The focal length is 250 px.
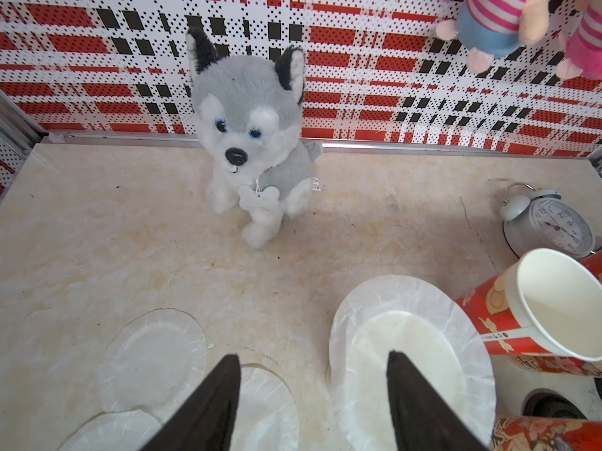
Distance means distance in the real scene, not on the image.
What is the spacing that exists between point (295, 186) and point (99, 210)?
306mm

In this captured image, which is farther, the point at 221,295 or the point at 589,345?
the point at 221,295

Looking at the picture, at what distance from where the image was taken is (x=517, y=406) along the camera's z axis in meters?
0.32

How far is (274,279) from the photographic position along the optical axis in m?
0.37

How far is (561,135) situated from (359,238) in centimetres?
54.0

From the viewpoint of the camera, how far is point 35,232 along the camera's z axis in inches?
15.10

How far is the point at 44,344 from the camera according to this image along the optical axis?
31.9cm

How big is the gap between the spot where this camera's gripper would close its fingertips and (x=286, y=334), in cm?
26.0

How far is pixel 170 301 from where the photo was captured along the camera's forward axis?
35.1cm

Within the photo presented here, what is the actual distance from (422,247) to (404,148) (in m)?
0.21

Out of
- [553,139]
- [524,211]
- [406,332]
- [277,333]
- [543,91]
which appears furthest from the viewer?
[553,139]

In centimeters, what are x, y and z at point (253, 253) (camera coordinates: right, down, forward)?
(-7.1, 4.0, 39.0)

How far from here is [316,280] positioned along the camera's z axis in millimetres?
378

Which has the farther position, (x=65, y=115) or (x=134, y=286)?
(x=65, y=115)

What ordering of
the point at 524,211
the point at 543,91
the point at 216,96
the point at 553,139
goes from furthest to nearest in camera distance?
the point at 553,139 → the point at 543,91 → the point at 524,211 → the point at 216,96

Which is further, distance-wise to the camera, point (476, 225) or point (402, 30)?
point (476, 225)

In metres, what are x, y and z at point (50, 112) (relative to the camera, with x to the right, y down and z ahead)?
(-0.437, -0.185, 0.464)

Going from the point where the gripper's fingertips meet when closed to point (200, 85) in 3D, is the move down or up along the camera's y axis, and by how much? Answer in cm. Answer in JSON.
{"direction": "up", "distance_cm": 17.7}

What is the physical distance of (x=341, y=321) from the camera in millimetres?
186

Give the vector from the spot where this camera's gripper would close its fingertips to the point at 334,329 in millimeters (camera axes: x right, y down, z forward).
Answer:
(20, 21, 90)

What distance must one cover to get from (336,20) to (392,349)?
40.8 cm

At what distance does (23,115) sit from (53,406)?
0.45m

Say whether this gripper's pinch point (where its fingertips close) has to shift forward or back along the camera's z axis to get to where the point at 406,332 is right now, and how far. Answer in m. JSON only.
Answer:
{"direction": "forward", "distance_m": 0.092}

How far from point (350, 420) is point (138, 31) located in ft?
1.64

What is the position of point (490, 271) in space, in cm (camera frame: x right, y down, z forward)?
(31.2, 7.1, 40.3)

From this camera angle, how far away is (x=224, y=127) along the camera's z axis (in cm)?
25.9

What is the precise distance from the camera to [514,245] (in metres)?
0.42
